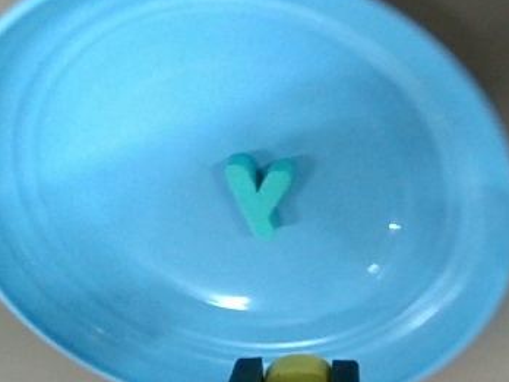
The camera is 179 mm above the work surface.
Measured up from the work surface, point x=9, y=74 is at 17 mm.
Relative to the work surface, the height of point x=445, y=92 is 20 mm.
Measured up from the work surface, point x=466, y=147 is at 17 mm.
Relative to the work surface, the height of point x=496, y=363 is 0 mm.
